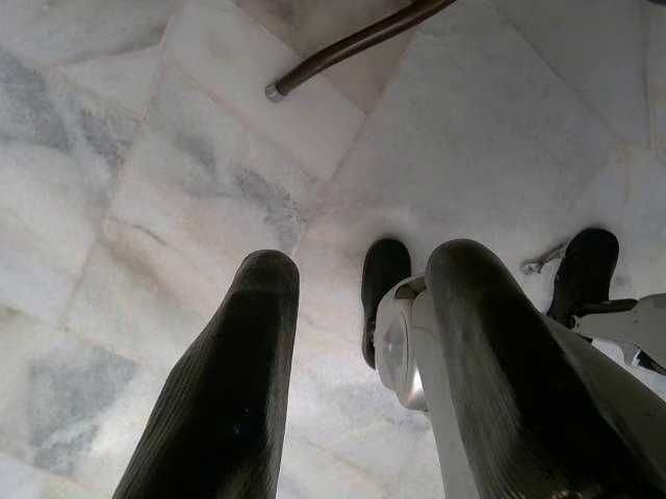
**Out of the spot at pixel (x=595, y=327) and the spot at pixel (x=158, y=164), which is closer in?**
The spot at pixel (x=595, y=327)

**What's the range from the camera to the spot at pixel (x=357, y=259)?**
0.635 m

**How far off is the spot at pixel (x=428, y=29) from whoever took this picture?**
0.590 m

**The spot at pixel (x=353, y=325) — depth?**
0.646 m

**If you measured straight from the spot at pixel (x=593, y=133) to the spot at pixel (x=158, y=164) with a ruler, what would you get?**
0.638 m

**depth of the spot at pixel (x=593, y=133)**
0.608 m

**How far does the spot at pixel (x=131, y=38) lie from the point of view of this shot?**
0.603 m

